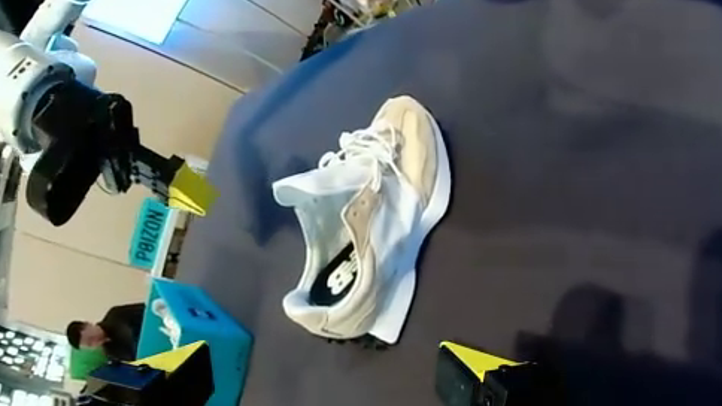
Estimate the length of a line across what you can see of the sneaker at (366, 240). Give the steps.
Physical size ~ 21.8 cm
Edge pixels: (357, 129), (375, 338)
Apparent size = sqrt((375 - 357)**2 + (338 - 129)**2) = 210 px
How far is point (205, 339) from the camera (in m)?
0.479
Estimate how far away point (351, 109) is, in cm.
50.6
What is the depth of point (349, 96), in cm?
52.2
